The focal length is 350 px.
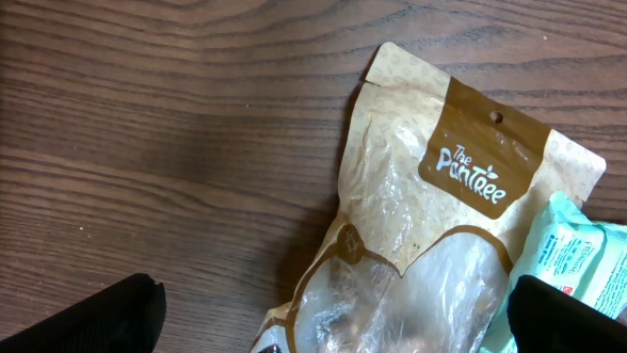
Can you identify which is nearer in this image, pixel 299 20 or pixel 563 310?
pixel 563 310

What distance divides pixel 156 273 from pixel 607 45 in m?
0.30

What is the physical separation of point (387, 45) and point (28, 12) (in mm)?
200

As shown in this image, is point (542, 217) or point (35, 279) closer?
point (542, 217)

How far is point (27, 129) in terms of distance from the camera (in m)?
0.21

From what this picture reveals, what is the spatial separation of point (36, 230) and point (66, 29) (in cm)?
12.4

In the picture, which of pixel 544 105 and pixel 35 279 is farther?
pixel 35 279

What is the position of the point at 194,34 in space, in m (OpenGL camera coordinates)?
(-0.067, 0.080, -0.195)

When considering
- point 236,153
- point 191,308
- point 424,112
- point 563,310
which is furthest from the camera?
point 191,308

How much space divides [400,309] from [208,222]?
124mm

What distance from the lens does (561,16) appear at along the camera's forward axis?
18.7 centimetres

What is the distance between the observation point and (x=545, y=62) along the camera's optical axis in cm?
19.2

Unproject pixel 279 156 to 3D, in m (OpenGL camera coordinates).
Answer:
(-0.020, 0.012, -0.207)

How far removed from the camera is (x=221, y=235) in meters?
0.22

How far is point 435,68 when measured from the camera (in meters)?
0.19

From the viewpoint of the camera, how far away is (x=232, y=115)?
20.3 centimetres

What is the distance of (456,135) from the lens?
7.06 inches

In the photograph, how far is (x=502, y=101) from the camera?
19.7cm

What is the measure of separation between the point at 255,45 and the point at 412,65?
89 millimetres

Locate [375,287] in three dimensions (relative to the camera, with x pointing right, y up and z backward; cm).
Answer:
(3.3, -5.9, -18.4)

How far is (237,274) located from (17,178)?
145 millimetres

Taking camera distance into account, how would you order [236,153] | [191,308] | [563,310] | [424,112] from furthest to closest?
[191,308] > [236,153] > [424,112] > [563,310]

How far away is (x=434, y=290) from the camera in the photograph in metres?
0.19
